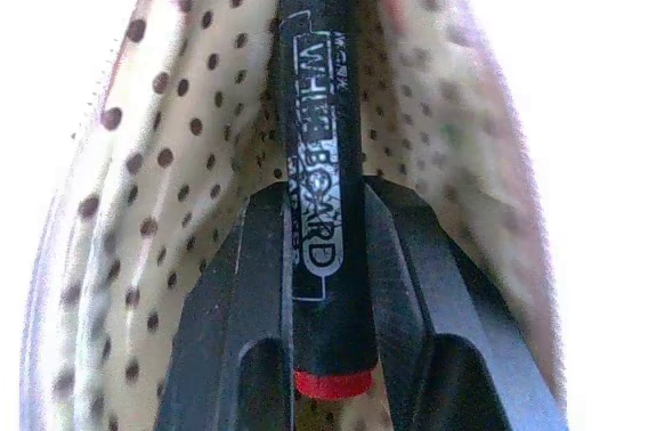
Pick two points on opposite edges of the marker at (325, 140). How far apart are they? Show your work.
Physical size ≈ 1.5 cm
Edges: (285, 143), (360, 139)
Size in pixels = √((360 - 285)² + (143 - 139)²) = 75 px
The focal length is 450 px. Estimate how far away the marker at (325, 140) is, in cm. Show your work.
Depth = focal length · physical size / size in pixels = 450 · 1.5 / 75 = 9.0 cm
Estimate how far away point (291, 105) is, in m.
0.092
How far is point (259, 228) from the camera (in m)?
0.076
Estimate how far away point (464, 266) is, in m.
0.067
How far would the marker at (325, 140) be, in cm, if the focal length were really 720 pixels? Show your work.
Depth = focal length · physical size / size in pixels = 720 · 1.5 / 75 = 14.4 cm
